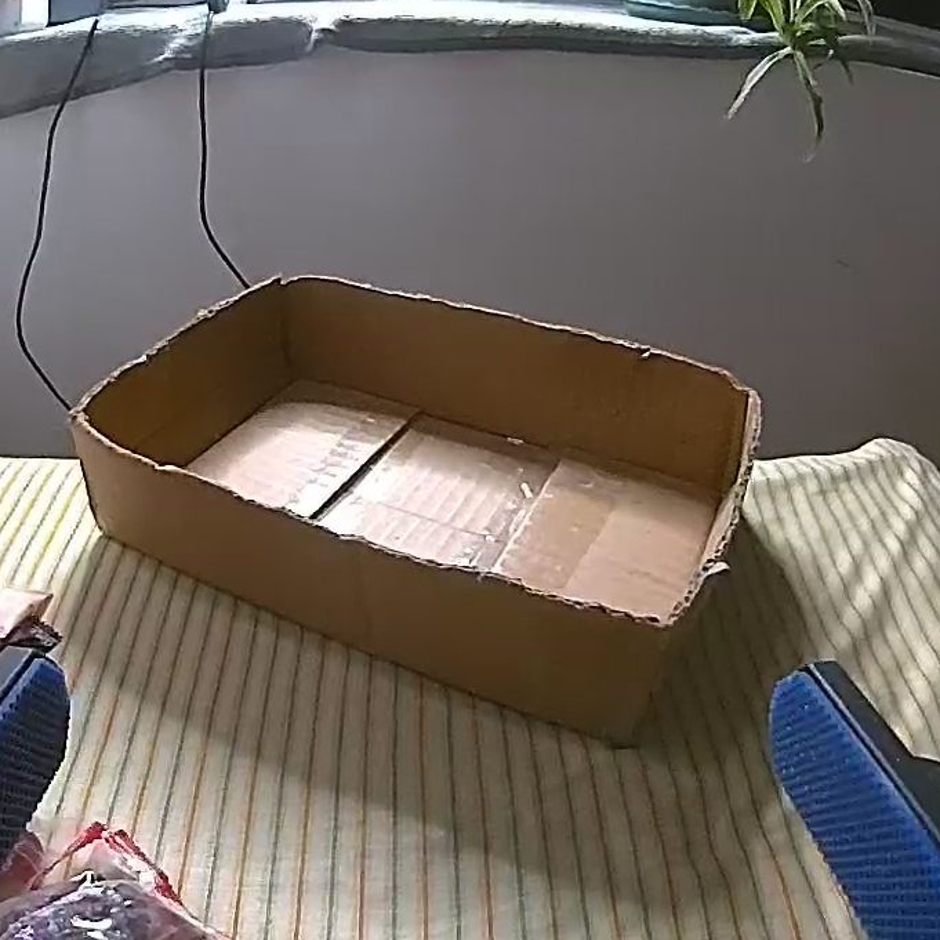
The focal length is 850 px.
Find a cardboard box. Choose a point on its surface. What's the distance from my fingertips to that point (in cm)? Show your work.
Where the fingertips would meet: at (421, 653), depth ≈ 12.9 cm
Cardboard box: at (503, 504), depth ≈ 37.5 cm
Forward = object depth − fingertip depth = 37.5 − 12.9 = 24.6 cm
Right of the fingertips ≈ 3.8 cm
Down from the fingertips ≈ 0.1 cm
Total distance = √(forward² + right² + down²) = √(24.6² + 3.8² + 0.1²) = 24.9 cm
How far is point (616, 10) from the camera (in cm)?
65.7
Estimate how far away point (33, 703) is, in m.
0.09
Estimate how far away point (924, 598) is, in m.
0.31
